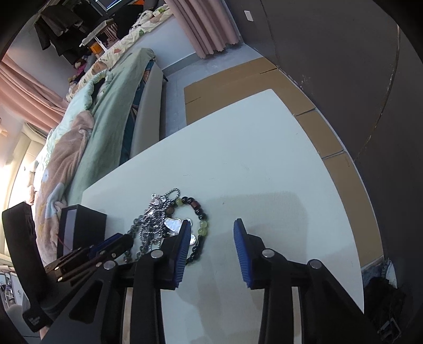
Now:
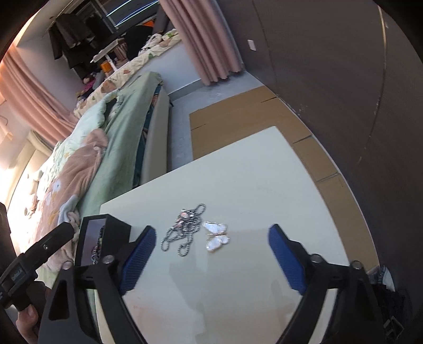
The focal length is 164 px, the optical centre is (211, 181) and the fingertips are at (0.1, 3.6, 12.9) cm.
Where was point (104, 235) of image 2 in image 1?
[74, 228]
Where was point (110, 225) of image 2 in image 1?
[81, 216]
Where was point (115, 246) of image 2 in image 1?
[88, 239]
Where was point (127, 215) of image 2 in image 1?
[104, 203]
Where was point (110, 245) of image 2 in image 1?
[82, 239]
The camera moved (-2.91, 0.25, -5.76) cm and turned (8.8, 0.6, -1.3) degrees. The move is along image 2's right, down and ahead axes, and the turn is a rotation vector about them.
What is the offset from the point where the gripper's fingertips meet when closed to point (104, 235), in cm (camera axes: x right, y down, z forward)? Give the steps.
Same point in image 1: (74, 228)
Lens distortion: too large to triangulate
Depth ~ 21.0 cm
Right of the camera ~ -17.2 cm
Down from the camera ~ 8.7 cm
Offset = (right, down, depth) - fingertips = (-17.2, 8.7, 21.0) - (0.1, 3.6, 12.9) = (-17.3, 5.1, 8.1) cm
If I closed now, would that point be between the fingertips? no
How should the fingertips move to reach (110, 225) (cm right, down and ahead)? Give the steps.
Same point in image 1: (81, 216)
Lens distortion: too large to triangulate
Depth ~ 22.8 cm
Right of the camera ~ -16.9 cm
Down from the camera ~ 7.4 cm
Offset = (right, down, depth) - fingertips = (-16.9, 7.4, 22.8) - (0.1, 3.6, 12.9) = (-17.0, 3.8, 9.9) cm
If I closed now, would that point be between the fingertips? no
